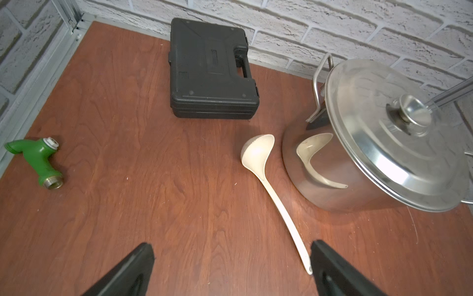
need width of the black case
Roughly is fine.
=> Just about 19 cm.
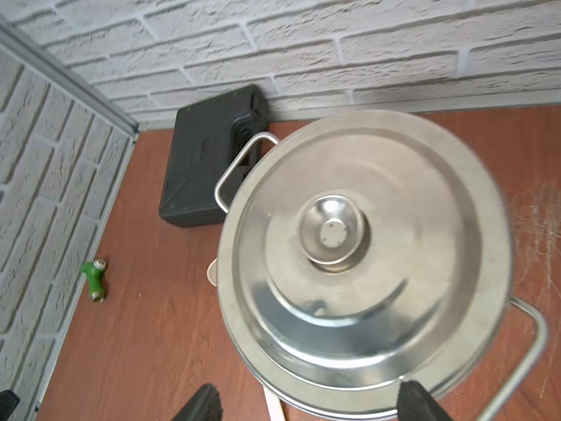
need width of the lid
Roughly is fine.
=> Just about 25 cm.
